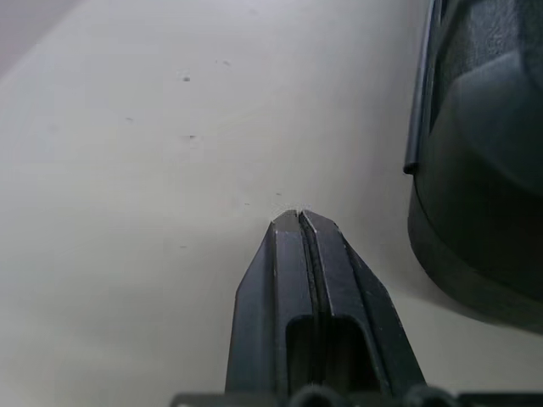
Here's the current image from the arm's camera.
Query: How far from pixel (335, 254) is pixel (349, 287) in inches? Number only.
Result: 0.3
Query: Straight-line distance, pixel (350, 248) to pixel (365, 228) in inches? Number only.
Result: 1.2
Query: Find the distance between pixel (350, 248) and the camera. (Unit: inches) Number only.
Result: 3.0
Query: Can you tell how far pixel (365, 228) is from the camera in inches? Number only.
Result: 4.2
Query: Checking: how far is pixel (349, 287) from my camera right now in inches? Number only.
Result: 2.6
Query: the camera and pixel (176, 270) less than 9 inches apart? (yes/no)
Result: Yes
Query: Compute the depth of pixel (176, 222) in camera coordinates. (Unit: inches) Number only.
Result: 4.4
